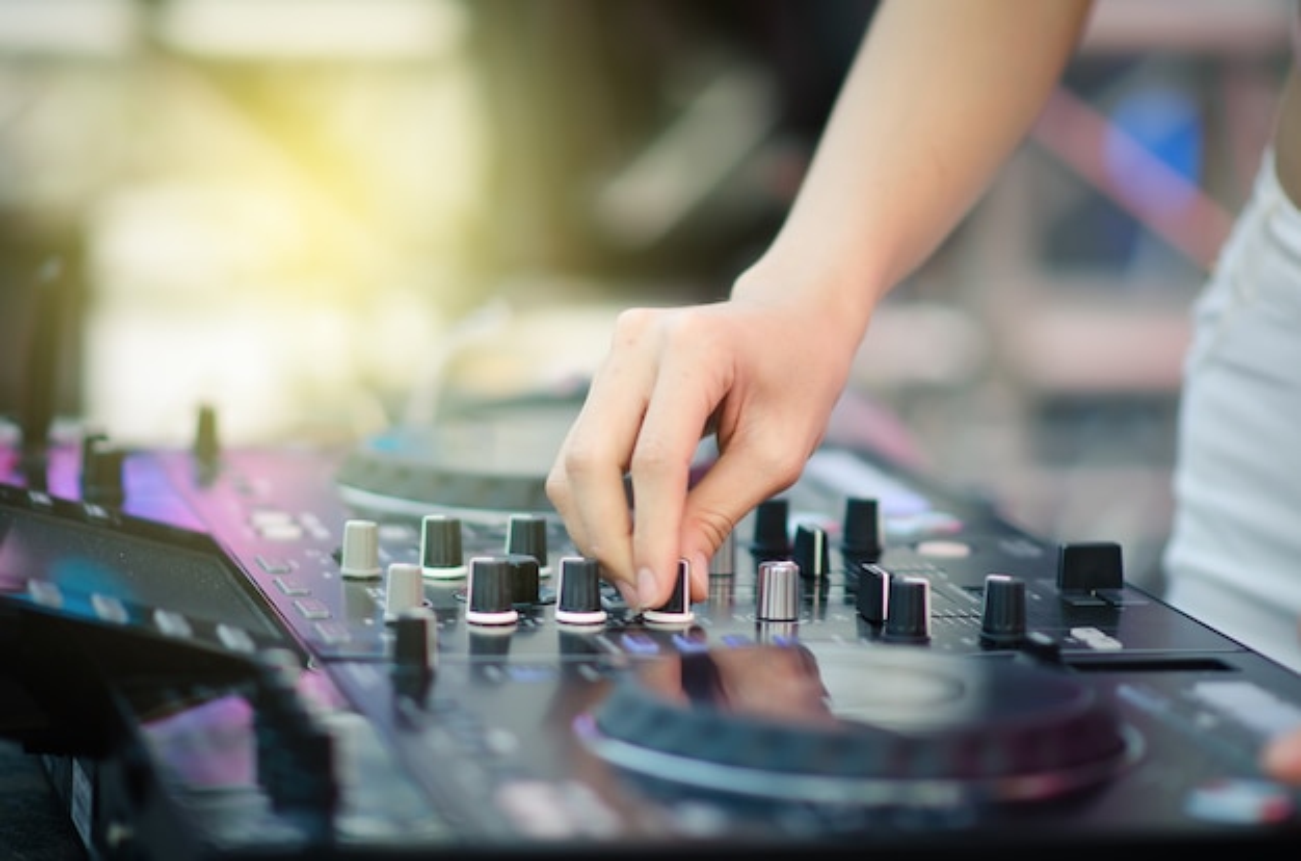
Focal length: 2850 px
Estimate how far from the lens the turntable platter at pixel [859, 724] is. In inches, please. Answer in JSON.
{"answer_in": 34.1}
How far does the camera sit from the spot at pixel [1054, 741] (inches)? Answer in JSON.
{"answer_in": 32.8}
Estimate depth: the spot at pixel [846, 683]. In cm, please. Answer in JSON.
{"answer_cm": 91.5}
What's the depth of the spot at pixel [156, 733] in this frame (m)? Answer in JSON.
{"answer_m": 0.867}
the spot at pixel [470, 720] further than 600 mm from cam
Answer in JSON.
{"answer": true}
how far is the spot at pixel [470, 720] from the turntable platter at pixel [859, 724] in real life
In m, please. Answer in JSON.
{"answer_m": 0.120}
